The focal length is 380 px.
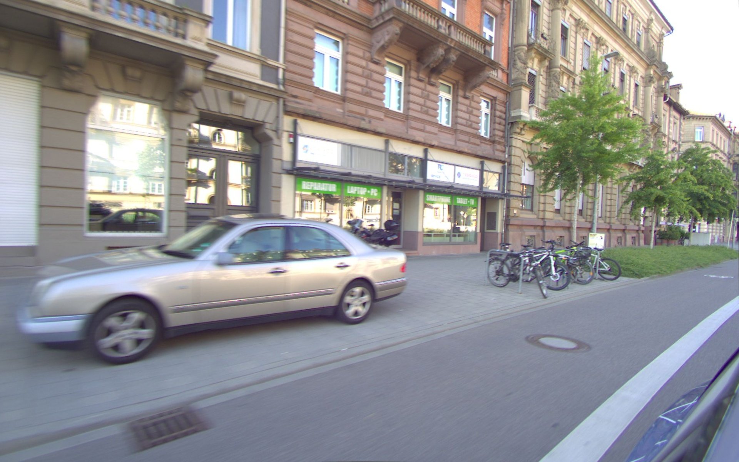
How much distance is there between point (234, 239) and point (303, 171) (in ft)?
20.5

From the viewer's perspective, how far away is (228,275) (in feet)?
14.3

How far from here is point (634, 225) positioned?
98.5ft

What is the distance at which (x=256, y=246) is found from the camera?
5.51m

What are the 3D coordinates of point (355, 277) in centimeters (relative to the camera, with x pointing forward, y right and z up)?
(546, -12, -70)

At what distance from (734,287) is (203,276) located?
13.1 m

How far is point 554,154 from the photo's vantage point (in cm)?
1464

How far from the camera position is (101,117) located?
8.73 m

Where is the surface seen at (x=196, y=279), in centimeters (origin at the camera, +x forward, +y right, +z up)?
(412, -181, -55)

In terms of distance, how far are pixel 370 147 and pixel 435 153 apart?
3.50 m

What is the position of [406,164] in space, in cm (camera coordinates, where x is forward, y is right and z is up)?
(1534, 169, 238)

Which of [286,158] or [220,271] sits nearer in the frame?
[220,271]

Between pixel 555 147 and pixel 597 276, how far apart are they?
4.97m

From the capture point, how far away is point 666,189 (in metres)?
19.4

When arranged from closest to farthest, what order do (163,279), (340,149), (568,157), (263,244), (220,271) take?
(163,279) → (220,271) → (263,244) → (340,149) → (568,157)

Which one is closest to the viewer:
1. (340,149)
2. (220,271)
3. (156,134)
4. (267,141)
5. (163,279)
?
(163,279)

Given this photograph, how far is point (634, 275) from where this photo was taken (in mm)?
12042

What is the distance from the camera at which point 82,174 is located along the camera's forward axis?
8182mm

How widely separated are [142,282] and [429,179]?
1247 cm

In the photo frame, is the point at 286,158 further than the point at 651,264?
No

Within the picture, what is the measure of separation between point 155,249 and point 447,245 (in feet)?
42.5

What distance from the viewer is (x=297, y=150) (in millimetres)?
11360
